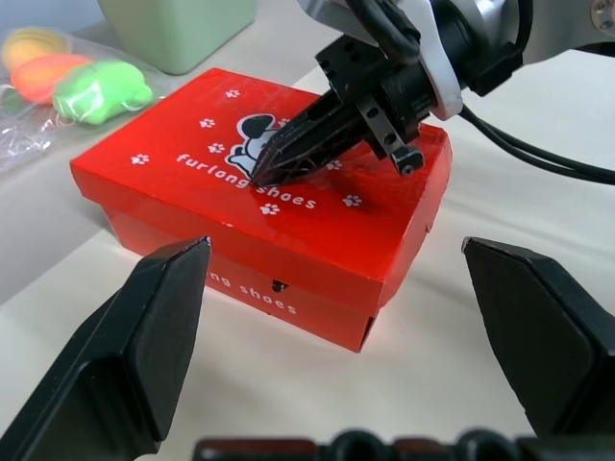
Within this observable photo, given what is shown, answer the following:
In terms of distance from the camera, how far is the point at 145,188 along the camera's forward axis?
21.9cm

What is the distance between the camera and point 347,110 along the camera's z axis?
0.193 meters

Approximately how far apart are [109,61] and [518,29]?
39.8 centimetres

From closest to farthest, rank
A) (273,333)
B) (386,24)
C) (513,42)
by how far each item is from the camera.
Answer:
(386,24), (513,42), (273,333)

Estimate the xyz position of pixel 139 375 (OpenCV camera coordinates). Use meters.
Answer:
(-0.026, 0.023, 0.061)

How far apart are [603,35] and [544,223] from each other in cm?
18.3

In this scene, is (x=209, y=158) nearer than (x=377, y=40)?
No

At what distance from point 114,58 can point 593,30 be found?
0.513 meters

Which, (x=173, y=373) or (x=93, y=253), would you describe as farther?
(x=93, y=253)

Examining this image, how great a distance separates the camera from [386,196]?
0.219m

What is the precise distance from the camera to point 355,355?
0.750ft

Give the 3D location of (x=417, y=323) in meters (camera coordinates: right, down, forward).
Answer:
(0.074, 0.058, 0.244)

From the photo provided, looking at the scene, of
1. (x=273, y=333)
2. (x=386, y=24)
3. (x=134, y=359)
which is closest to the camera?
(x=134, y=359)

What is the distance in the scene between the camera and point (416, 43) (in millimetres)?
136

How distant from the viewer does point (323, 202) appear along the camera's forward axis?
214 millimetres

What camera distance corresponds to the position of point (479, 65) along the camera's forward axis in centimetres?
17.3

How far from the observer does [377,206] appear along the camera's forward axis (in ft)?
0.698

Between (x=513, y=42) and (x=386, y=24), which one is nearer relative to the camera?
(x=386, y=24)

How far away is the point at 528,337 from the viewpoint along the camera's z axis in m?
0.075

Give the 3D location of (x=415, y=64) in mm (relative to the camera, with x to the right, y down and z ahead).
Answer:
(51, -76, 168)

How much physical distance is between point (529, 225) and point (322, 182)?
0.635 ft

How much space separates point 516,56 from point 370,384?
183 millimetres

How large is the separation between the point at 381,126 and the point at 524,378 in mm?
134
